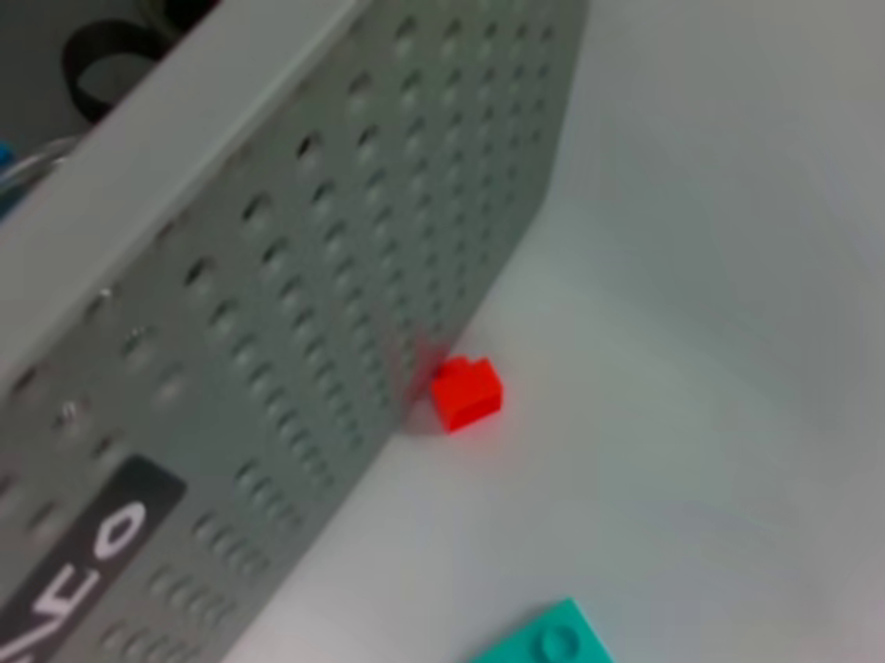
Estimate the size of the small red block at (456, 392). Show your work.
True size ≈ 1.6 cm
Endpoints: (435, 403), (496, 375)
Apparent size = √((496 - 435)² + (403 - 375)²) = 67 px
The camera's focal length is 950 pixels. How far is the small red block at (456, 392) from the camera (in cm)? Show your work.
Depth = focal length × true size / apparent size = 950 × 1.6 / 67 = 22.7 cm
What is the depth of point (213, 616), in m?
0.178
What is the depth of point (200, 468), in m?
0.136
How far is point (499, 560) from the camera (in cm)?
22.3
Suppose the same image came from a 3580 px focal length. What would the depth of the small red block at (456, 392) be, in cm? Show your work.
Depth = focal length × true size / apparent size = 3580 × 1.6 / 67 = 85.5 cm
